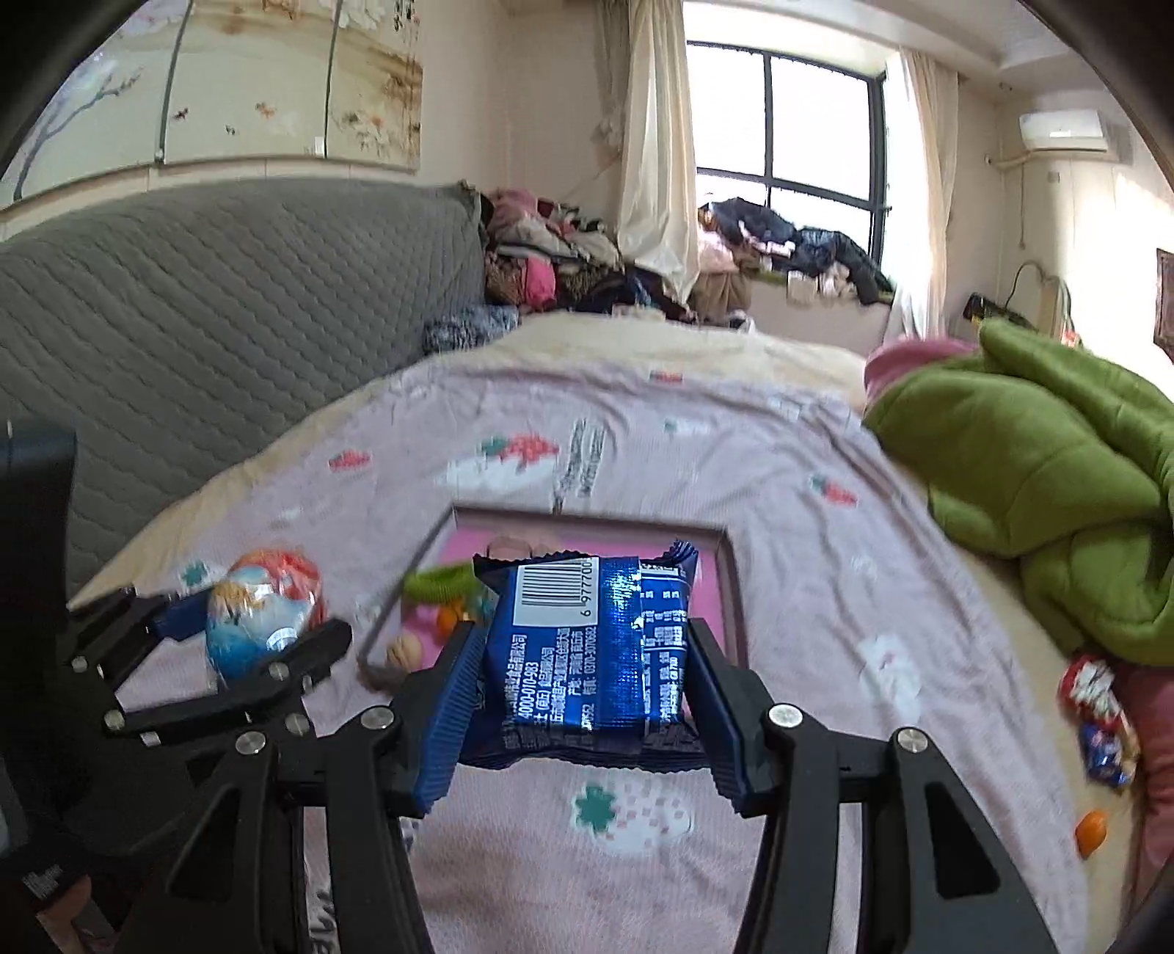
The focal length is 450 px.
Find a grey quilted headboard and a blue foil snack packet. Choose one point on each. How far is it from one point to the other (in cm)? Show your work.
Grey quilted headboard: pixel (266, 273), depth ~ 65.9 cm
Blue foil snack packet: pixel (585, 647), depth ~ 10.4 cm
Difference in the image plane ~ 83.7 cm
Depth difference = 65.9 - 10.4 = 55.5 cm
Total distance = sqrt(difference in the image plane**2 + depth difference**2) = sqrt(83.7**2 + 55.5**2) = 100.4 cm
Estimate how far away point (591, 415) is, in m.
0.742
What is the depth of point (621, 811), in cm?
24.2
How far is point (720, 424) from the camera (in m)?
0.718
